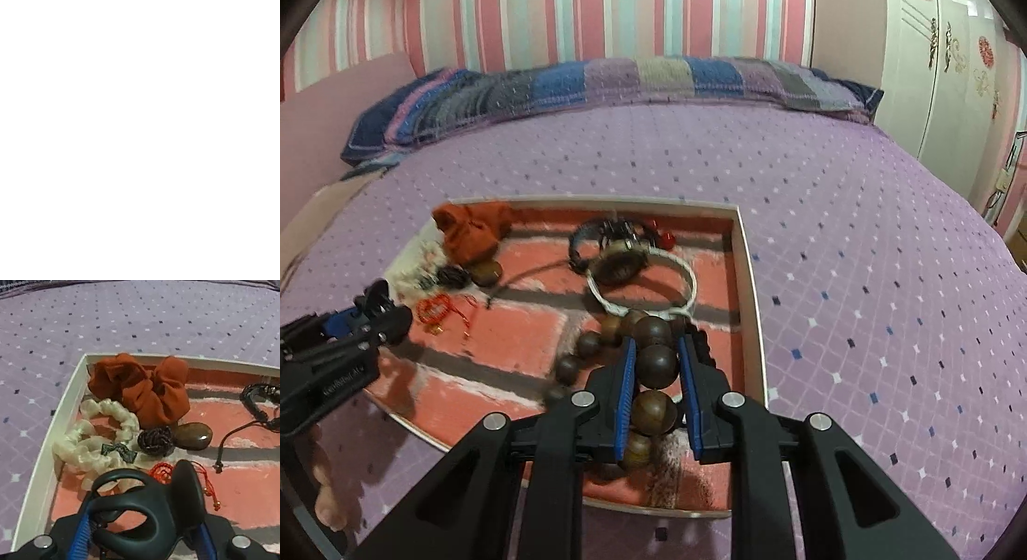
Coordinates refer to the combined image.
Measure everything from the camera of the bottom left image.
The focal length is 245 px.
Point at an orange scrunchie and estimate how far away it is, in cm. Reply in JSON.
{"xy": [140, 390], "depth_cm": 19.8}
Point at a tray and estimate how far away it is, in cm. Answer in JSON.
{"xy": [45, 445], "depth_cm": 16.1}
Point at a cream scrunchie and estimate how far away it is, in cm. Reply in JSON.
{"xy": [97, 437], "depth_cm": 18.1}
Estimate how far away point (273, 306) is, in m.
0.582
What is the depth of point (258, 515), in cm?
15.8
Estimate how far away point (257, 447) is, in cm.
20.3
